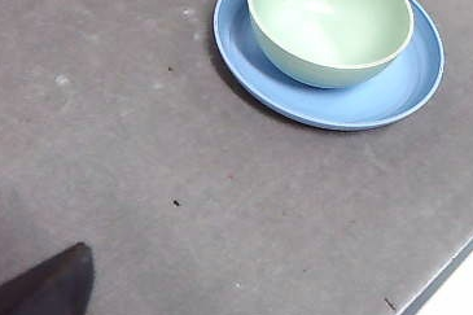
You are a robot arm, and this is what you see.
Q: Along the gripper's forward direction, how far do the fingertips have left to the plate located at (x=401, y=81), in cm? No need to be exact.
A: 38 cm
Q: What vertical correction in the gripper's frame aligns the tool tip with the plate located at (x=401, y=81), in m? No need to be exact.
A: down by 0.08 m
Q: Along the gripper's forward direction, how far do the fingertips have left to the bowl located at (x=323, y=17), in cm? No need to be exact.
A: 43 cm
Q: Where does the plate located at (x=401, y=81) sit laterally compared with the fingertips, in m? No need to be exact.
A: right by 0.07 m
